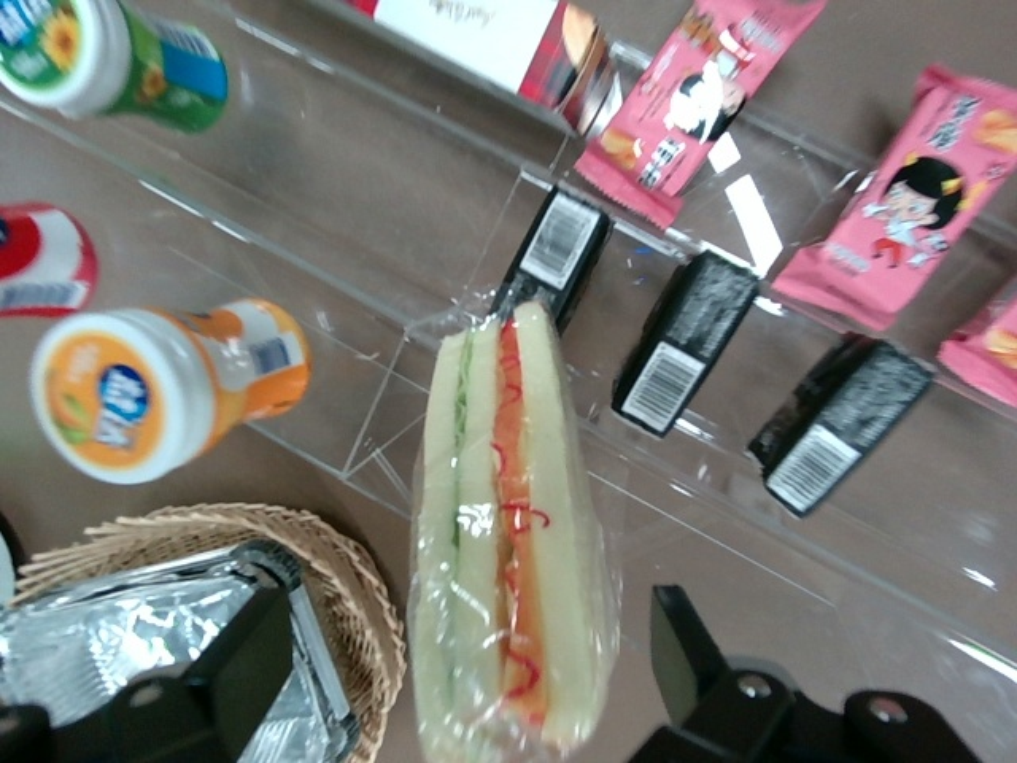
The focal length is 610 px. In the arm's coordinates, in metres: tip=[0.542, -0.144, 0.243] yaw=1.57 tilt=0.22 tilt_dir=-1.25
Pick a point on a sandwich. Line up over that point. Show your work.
Sandwich: at (506, 533)
Where the gripper would land: (499, 547)
Gap right in the picture: about 0.001 m
Gap up in the picture: about 0.002 m
Picture right, in the arm's axes = (cos(yaw), sin(yaw)) = (cos(1.57), sin(1.57)) = (0.001, 1.000)
Picture up, in the arm's axes = (-sin(yaw), cos(yaw)) = (-1.000, 0.001)
Move = gap right * picture right + gap up * picture up = 0.001 * (0.001, 1.000) + 0.002 * (-1.000, 0.001) = (-0.002, 0.001) m
Goal = tip + move = (0.542, -0.144) + (-0.002, 0.001) = (0.540, -0.143) m
Length of the move = sqrt((-0.002)^2 + 0.001^2) = 0.002 m
Lined up before moving (within 0.02 m)? 0.002 < 0.02, so yes
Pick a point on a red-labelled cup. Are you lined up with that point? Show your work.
Red-labelled cup: at (40, 263)
Where the gripper would land: (499, 547)
Gap right in the picture: about -0.202 m
Gap up in the picture: about 0.086 m
Picture right, in the arm's axes = (cos(yaw), sin(yaw)) = (cos(1.57), sin(1.57)) = (0.001, 1.000)
Picture up, in the arm's axes = (-sin(yaw), cos(yaw)) = (-1.000, 0.001)
Move = gap right * picture right + gap up * picture up = -0.202 * (0.001, 1.000) + 0.086 * (-1.000, 0.001) = (-0.086, -0.202) m
Goal = tip + move = (0.542, -0.144) + (-0.086, -0.202) = (0.456, -0.346) m
Length of the move = sqrt((-0.086)^2 + (-0.202)^2) = 0.220 m
Lined up (within 0.02 m)? 0.220 >= 0.02, so no
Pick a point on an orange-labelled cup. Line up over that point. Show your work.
Orange-labelled cup: at (167, 390)
Where the gripper would land: (499, 547)
Gap right in the picture: about -0.101 m
Gap up in the picture: about 0.046 m
Picture right, in the arm's axes = (cos(yaw), sin(yaw)) = (cos(1.57), sin(1.57)) = (0.001, 1.000)
Picture up, in the arm's axes = (-sin(yaw), cos(yaw)) = (-1.000, 0.001)
Move = gap right * picture right + gap up * picture up = -0.101 * (0.001, 1.000) + 0.046 * (-1.000, 0.001) = (-0.046, -0.101) m
Goal = tip + move = (0.542, -0.144) + (-0.046, -0.101) = (0.496, -0.245) m
Length of the move = sqrt((-0.046)^2 + (-0.101)^2) = 0.111 m
Lined up before moving (within 0.02 m)? 0.111 >= 0.02, so no
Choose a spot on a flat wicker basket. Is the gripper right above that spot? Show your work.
Flat wicker basket: at (342, 604)
Where the gripper would land: (499, 547)
Gap right in the picture: about -0.154 m
Gap up in the picture: about -0.140 m
Picture right, in the arm's axes = (cos(yaw), sin(yaw)) = (cos(1.57), sin(1.57)) = (0.001, 1.000)
Picture up, in the arm's axes = (-sin(yaw), cos(yaw)) = (-1.000, 0.001)
Move = gap right * picture right + gap up * picture up = -0.154 * (0.001, 1.000) + (-0.140) * (-1.000, 0.001) = (0.140, -0.154) m
Goal = tip + move = (0.542, -0.144) + (0.140, -0.154) = (0.682, -0.298) m
Length of the move = sqrt(0.140^2 + (-0.154)^2) = 0.208 m
Lined up (within 0.02 m)? 0.208 >= 0.02, so no
